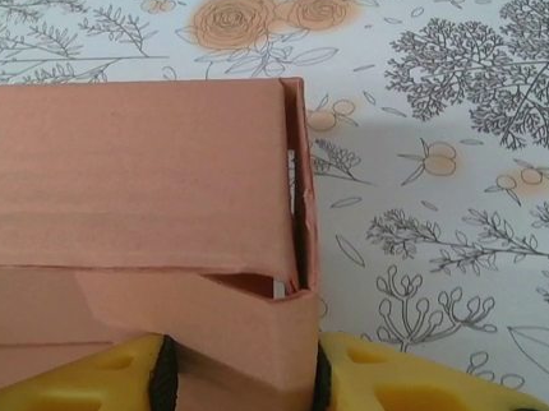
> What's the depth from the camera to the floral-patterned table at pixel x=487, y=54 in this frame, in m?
roughly 0.211 m
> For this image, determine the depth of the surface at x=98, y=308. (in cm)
roughly 8.9 cm
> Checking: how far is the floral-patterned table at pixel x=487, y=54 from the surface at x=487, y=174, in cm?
roughly 6.1 cm
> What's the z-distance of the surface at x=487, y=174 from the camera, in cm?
roughly 18.2 cm
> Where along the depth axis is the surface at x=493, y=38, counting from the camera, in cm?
roughly 21.4 cm
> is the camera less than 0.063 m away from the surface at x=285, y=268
no
